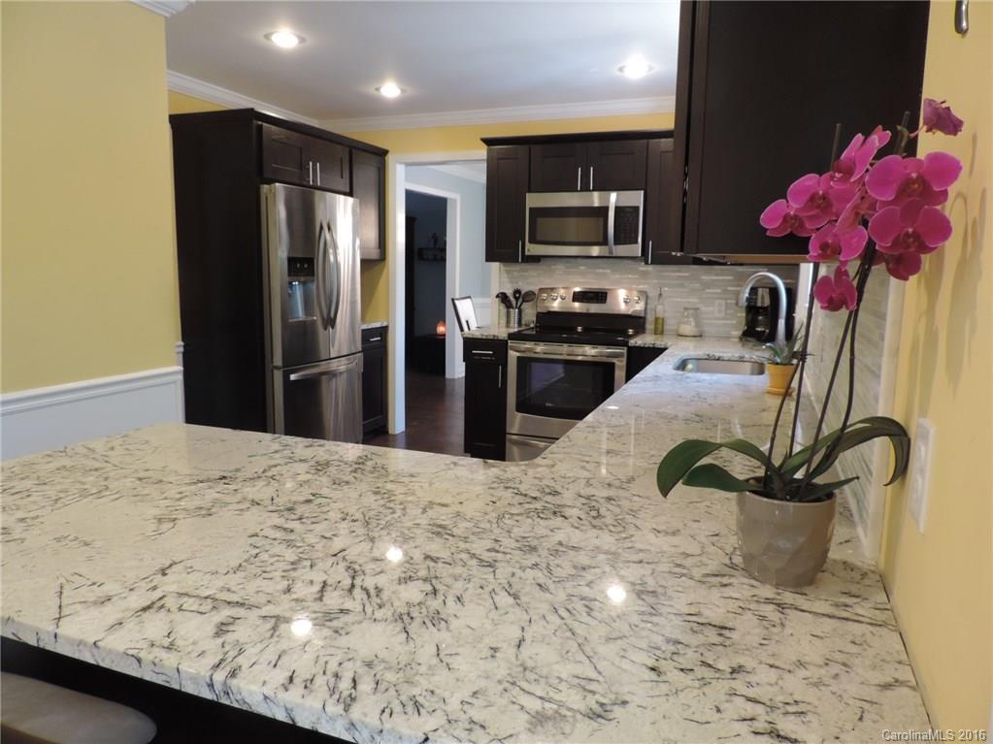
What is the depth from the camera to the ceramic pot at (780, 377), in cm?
247.3
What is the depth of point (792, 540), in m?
0.959
